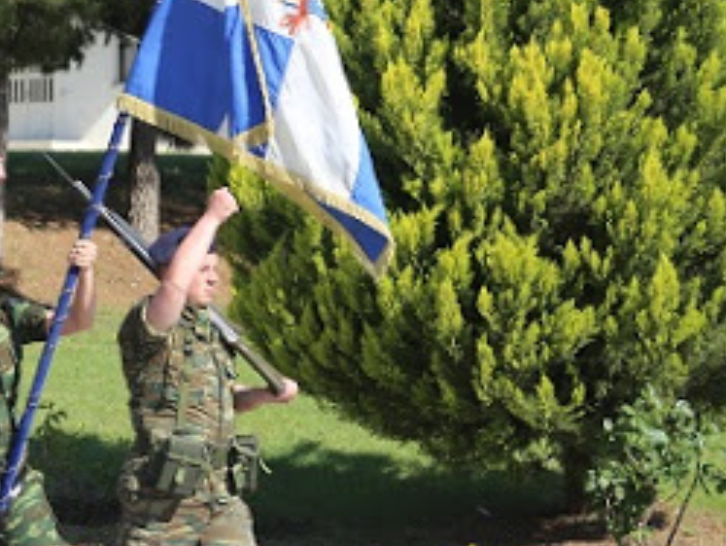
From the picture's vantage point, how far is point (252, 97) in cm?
824

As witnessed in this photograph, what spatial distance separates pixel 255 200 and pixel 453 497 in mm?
2866

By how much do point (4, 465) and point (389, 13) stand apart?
3766 millimetres

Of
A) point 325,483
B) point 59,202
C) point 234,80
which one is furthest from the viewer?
point 59,202

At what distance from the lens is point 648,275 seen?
10.3m

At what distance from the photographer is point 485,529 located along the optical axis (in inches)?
471

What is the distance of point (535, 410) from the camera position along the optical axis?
1031cm

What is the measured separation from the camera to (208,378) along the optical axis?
747cm

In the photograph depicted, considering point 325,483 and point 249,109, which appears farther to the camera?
point 325,483

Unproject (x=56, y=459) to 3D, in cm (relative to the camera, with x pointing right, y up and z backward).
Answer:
(-195, -119, -1351)

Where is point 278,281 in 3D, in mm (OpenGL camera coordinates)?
(-430, -45, -10805)

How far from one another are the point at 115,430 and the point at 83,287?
7238 millimetres

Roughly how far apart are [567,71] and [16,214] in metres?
19.1

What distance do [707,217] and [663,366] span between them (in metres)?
0.74

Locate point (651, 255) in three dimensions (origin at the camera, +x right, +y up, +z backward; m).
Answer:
(1.35, 0.09, -10.17)

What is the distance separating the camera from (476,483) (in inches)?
522

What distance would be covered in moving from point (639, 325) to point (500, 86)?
1.31 meters

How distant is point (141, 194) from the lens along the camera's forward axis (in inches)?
1073

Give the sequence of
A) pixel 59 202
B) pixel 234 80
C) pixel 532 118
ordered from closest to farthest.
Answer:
pixel 234 80 → pixel 532 118 → pixel 59 202

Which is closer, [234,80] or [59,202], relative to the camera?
[234,80]

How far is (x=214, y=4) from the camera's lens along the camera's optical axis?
825 centimetres

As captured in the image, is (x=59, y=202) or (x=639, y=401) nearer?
(x=639, y=401)

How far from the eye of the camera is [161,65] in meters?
8.20
